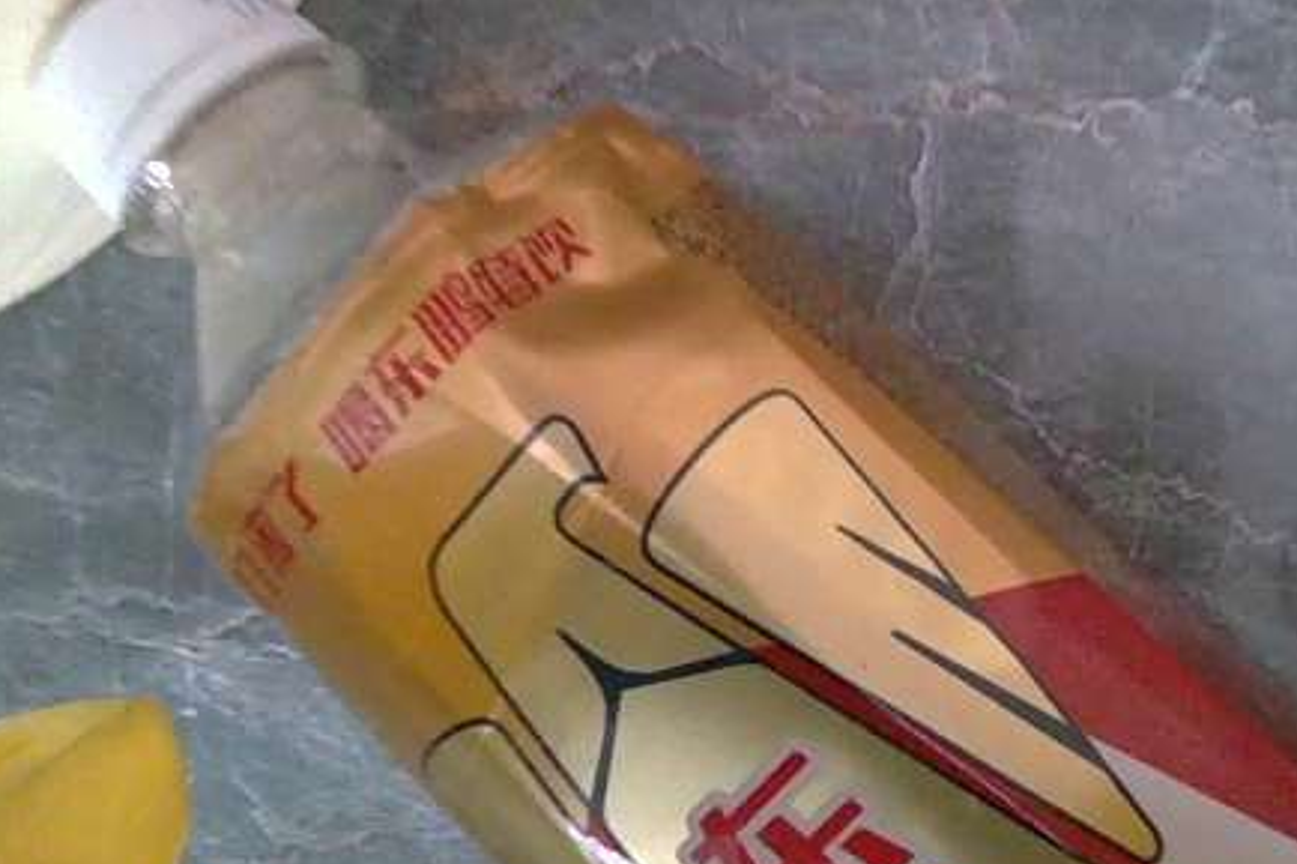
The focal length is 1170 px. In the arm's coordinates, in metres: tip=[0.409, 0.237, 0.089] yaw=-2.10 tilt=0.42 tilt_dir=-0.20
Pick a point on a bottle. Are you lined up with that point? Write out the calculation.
Bottle: at (748, 626)
Going straight down, the gripper lands at: (769, 743)
Offset right in the image ≈ -0.002 m
Offset up in the image ≈ 0.009 m
Image right, in the arm's axes = (cos(yaw), sin(yaw)) = (cos(-2.10), sin(-2.10)) = (-0.505, -0.863)
Image up, in the arm's axes = (-sin(yaw), cos(yaw)) = (0.863, -0.505)
Move = offset right × image right + offset up × image up = -0.002 × (-0.505, -0.863) + 0.009 × (0.863, -0.505) = (0.009, -0.003) m
Target = tip + move = (0.409, 0.237) + (0.009, -0.003) = (0.418, 0.234) m
Length of the move = √(0.009² + (-0.003)²) = 0.009 m
Lined up (within 0.02 m)? 0.009 < 0.02, so yes
